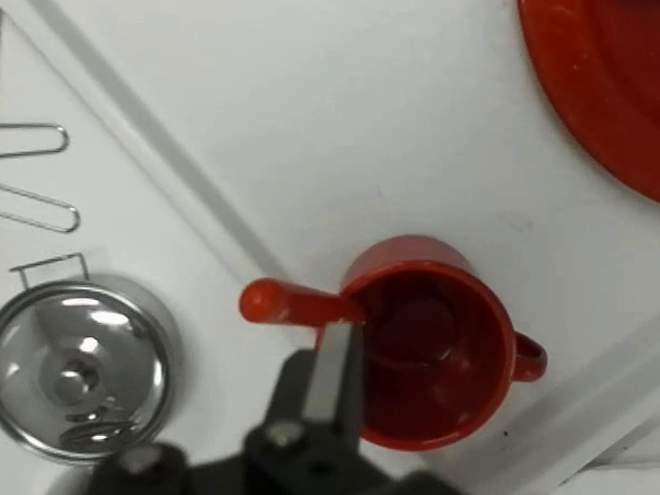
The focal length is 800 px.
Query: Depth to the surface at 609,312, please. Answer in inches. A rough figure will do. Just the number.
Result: 17
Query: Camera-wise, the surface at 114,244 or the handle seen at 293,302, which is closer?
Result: handle seen at 293,302
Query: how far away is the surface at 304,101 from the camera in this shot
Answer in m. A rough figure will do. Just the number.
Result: 0.41
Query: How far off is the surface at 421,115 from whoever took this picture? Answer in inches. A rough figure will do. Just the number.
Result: 16
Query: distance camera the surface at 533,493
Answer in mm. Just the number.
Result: 423
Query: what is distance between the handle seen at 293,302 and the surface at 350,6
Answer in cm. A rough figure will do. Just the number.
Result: 18
